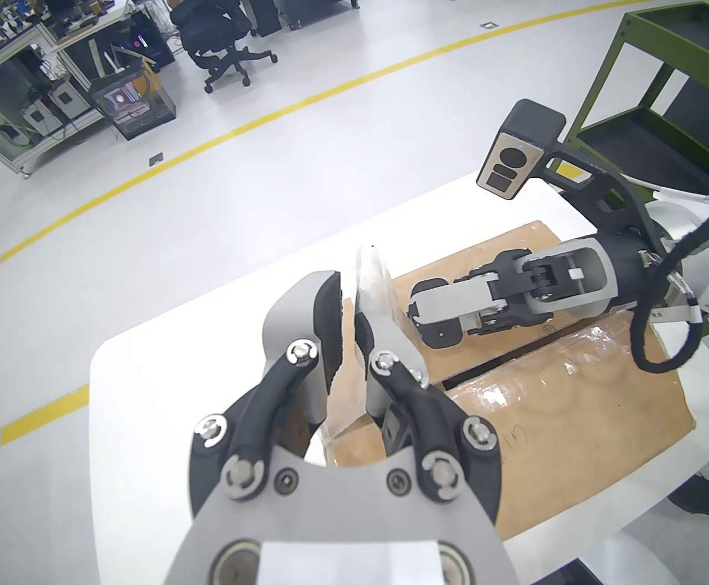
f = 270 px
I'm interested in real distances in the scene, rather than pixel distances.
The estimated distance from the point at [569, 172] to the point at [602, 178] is 61.6 inches.
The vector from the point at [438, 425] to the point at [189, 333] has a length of 21.5 inches.
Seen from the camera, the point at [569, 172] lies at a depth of 49.9 inches.
